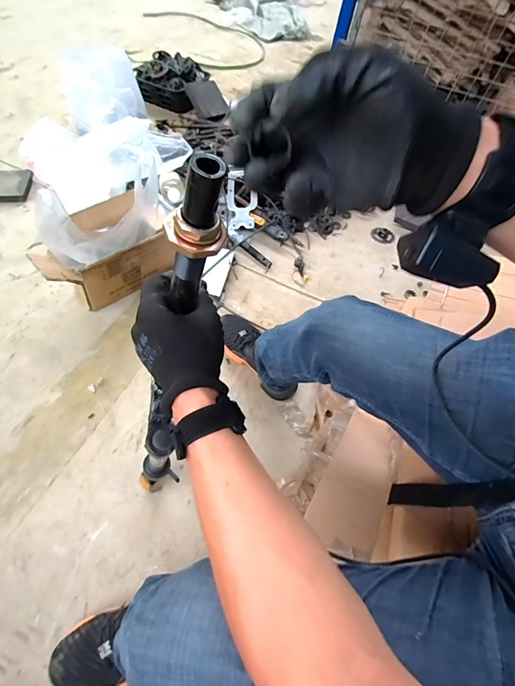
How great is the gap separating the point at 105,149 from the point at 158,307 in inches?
42.07

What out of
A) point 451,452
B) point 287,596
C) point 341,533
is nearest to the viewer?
point 287,596

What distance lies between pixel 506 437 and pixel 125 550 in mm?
659

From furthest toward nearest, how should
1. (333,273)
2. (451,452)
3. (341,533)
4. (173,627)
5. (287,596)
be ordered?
(333,273) → (341,533) → (451,452) → (173,627) → (287,596)

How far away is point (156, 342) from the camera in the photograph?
30.2cm

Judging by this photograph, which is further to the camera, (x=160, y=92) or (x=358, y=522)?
(x=160, y=92)

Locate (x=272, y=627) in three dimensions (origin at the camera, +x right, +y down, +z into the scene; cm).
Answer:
(0.8, 16.3, 20.9)

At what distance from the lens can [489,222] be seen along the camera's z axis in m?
0.247

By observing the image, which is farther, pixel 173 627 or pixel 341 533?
pixel 341 533

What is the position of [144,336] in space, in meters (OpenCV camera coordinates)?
(-0.100, -0.006, 0.311)

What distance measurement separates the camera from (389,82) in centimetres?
19.1

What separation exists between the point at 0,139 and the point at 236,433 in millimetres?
1577

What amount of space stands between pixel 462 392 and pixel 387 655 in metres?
0.276

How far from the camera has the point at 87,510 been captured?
0.705 m

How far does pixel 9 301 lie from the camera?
3.151ft

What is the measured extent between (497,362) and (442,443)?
11.3 cm

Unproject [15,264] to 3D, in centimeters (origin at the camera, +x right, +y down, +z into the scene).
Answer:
(-71.0, -23.1, 100.8)

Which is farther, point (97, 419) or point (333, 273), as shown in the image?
point (333, 273)

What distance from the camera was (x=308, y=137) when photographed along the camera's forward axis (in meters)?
0.243

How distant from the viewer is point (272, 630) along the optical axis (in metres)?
0.208

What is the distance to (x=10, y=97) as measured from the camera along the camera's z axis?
5.190ft

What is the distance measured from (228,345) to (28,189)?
0.966 metres

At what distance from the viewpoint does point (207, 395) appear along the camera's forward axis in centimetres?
28.7
